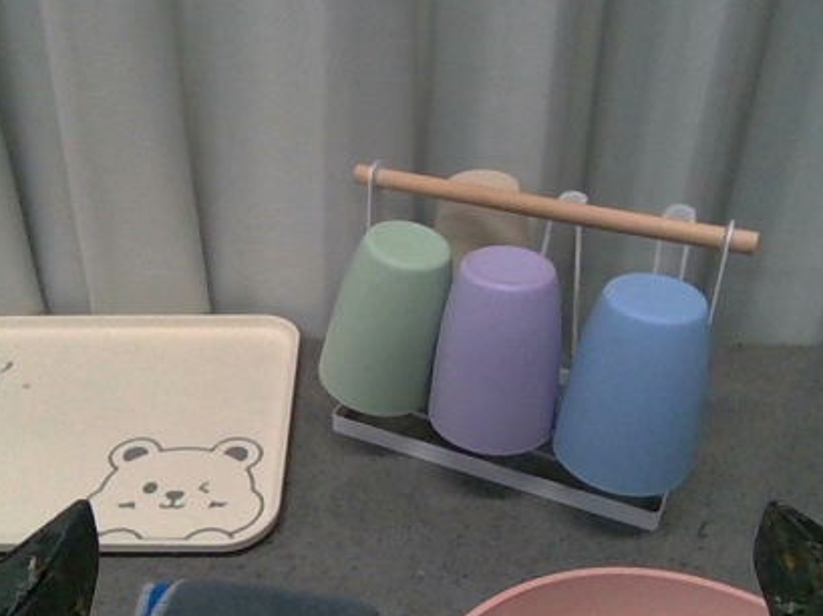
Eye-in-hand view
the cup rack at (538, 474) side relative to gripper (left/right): right
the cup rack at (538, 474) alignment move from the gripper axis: 11.3 centimeters to the right, then 25.6 centimeters down
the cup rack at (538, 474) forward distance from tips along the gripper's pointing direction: 32.1 centimeters
